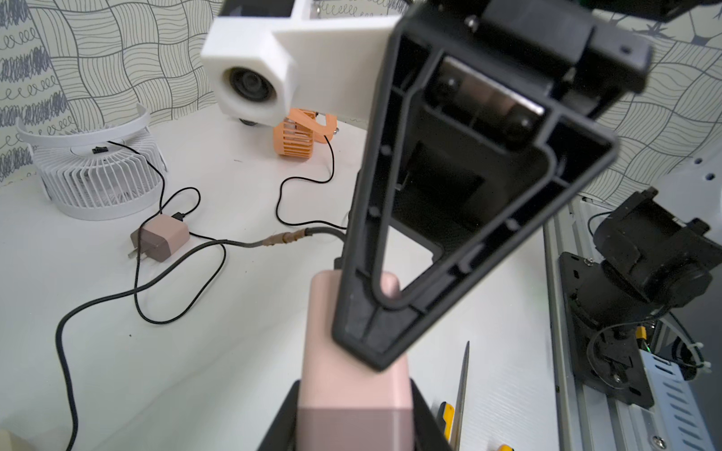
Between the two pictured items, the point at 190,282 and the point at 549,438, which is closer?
the point at 549,438

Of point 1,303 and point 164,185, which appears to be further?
point 164,185

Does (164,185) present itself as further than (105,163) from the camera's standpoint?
Yes

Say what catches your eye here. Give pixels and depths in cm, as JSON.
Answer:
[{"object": "pink adapter", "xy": [354, 381], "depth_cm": 7.0}]

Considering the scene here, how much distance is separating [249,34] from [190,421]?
25.9 centimetres

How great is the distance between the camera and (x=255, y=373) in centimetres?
26.6

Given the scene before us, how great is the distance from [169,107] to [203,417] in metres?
0.56

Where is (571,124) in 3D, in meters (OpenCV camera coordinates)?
(0.054, -0.024, 0.080)

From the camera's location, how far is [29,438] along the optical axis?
0.687ft

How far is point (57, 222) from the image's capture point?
1.157 ft

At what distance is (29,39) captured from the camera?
0.38m

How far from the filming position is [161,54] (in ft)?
1.76

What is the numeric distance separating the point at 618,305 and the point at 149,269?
0.50 m

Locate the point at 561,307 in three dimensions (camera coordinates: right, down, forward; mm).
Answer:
(246, 95, 378)

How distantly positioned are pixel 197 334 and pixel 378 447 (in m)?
0.27

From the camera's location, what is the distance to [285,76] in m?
0.12

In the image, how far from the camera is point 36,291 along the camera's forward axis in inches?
11.25

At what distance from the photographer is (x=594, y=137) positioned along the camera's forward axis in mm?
79
